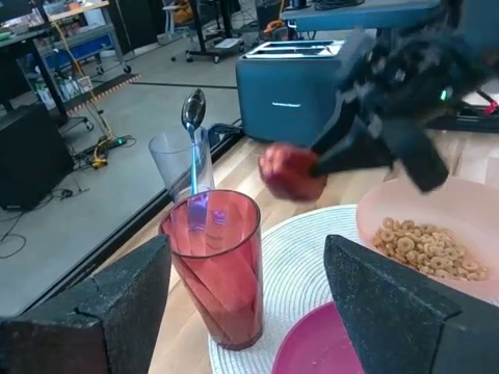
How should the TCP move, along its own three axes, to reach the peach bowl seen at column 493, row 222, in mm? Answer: right 305 mm; down 110 mm; forward 252 mm
